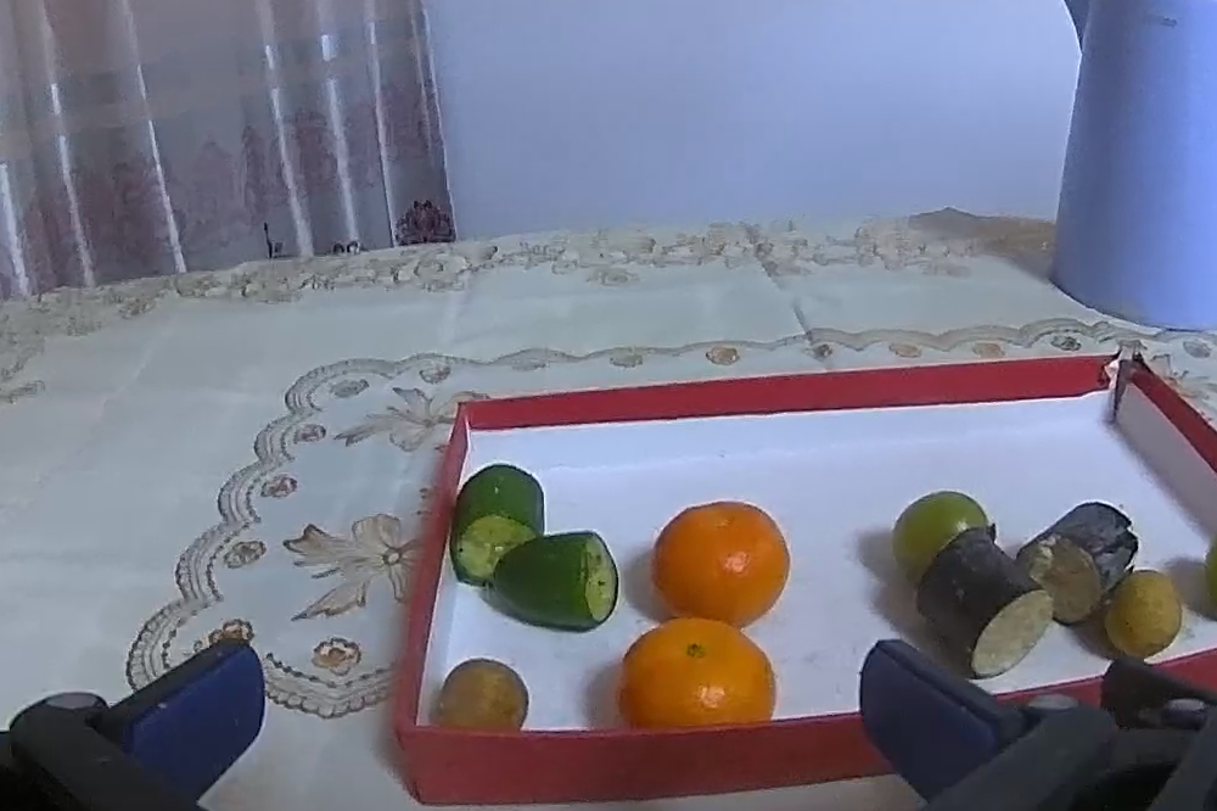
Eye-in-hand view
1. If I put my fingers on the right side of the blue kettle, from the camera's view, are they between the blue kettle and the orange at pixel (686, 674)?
no
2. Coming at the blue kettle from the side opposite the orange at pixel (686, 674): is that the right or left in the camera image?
right
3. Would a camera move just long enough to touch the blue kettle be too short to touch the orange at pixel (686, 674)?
no
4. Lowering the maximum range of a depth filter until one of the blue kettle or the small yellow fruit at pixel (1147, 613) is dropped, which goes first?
the blue kettle
